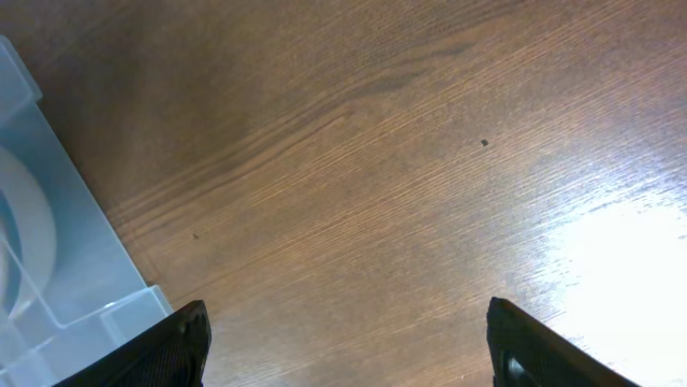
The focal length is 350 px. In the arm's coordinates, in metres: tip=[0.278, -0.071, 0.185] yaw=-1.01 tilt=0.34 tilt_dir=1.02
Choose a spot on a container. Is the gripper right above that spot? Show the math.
Container: pixel (79, 302)
Spot straight below the gripper: (379, 206)
Gap right in the image ≈ -0.298 m
Gap up in the image ≈ -0.107 m
Image right, in the arm's axes = (cos(yaw), sin(yaw)) = (cos(-1.01), sin(-1.01)) = (0.532, -0.847)
Image up, in the arm's axes = (-sin(yaw), cos(yaw)) = (0.847, 0.532)
Move = gap right × image right + gap up × image up = -0.298 × (0.532, -0.847) + (-0.107) × (0.847, 0.532) = (-0.249, 0.195) m
New position = tip + move = (0.278, -0.071) + (-0.249, 0.195) = (0.029, 0.124) m
Length of the move = √((-0.249)² + 0.195²) = 0.316 m
Lined up (within 0.02 m)? 0.316 ≥ 0.02, so no
